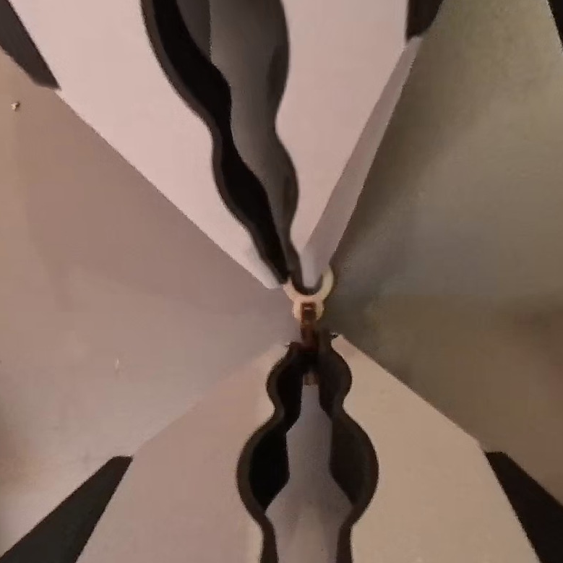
The spot at pixel (306,110) further away than the spot at pixel (557,280)? Return a boolean. False
What distance is the spot at pixel (360,127) from the camera at? ~0.109 m
How far into the scene is the spot at pixel (452,63), counting from the camera? ~0.156 m
Would you say the spot at pixel (483,8) or the spot at pixel (380,537) is farther from the camera? The spot at pixel (483,8)
From this vantage point, how far off is the spot at pixel (43,292)? ~0.164 m
